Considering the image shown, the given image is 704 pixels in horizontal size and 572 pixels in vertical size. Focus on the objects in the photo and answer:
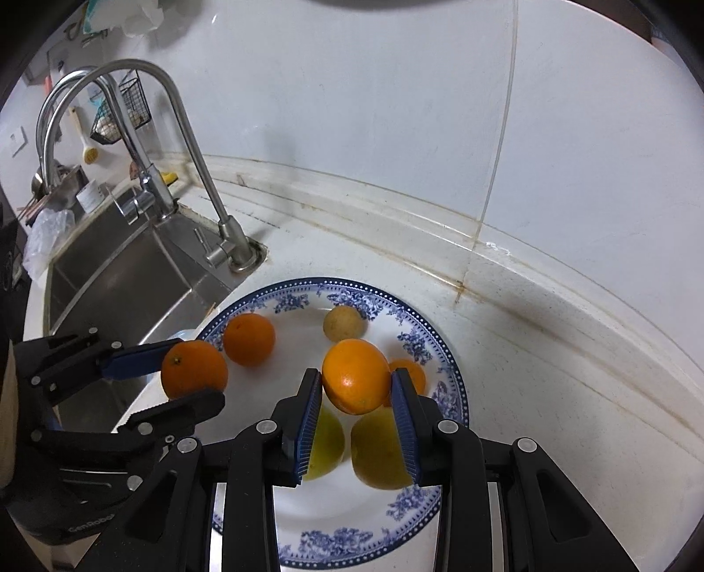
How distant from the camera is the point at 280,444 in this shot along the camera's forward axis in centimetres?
7.4

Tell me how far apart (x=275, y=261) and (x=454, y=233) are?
0.567 feet

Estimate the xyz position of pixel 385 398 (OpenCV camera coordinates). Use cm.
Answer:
(1.3, 4.3, 11.5)

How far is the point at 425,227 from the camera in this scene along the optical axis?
8.42 inches

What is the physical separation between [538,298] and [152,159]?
864 millimetres

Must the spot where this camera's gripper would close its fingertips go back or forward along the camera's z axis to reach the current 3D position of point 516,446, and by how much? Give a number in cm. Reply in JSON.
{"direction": "back", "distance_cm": 6.6}

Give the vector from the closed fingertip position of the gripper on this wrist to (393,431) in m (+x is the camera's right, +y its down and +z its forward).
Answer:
(0.018, 0.028, -0.005)

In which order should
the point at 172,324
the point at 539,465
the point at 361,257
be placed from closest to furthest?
the point at 539,465
the point at 361,257
the point at 172,324

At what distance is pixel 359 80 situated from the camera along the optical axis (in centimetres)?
15.2

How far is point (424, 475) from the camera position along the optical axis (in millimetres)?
63

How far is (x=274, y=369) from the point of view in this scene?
0.630ft

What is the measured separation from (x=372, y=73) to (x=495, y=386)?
244mm

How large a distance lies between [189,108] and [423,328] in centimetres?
45.3

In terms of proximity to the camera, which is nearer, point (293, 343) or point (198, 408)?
point (198, 408)

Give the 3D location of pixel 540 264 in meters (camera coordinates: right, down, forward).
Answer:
(0.143, -0.030, 0.175)

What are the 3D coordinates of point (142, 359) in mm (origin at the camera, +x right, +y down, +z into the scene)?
(-122, 32, 117)

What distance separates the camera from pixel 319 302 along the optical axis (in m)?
0.218

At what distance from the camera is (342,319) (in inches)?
7.48

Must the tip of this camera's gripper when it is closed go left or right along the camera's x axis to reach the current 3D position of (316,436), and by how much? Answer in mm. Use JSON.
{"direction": "left", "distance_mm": 21}

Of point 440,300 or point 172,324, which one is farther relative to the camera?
point 172,324

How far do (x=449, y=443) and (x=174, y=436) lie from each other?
11.2 centimetres

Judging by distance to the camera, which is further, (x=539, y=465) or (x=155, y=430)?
(x=155, y=430)

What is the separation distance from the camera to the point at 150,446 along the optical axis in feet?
0.240

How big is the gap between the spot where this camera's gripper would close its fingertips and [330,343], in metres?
0.075

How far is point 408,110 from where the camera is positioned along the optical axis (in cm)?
15.3

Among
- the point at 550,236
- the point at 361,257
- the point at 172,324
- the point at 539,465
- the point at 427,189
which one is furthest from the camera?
the point at 172,324

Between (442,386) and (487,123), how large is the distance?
0.572ft
